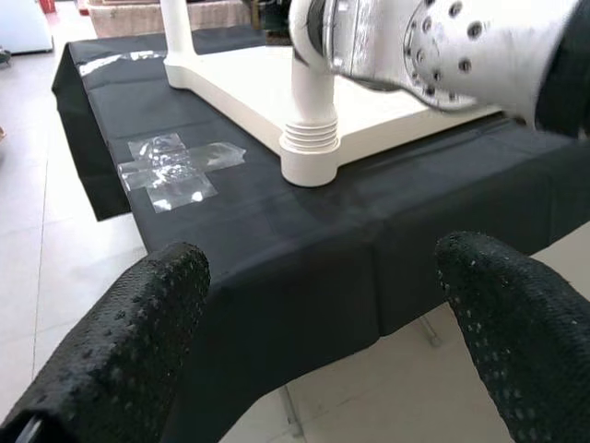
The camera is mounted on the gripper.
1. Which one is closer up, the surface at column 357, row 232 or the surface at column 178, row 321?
the surface at column 178, row 321
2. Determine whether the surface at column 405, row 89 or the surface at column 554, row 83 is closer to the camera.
the surface at column 554, row 83
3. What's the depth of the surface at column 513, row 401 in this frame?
2.8 inches
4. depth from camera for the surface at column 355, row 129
12.9 inches
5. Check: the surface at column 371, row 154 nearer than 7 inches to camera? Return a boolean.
false
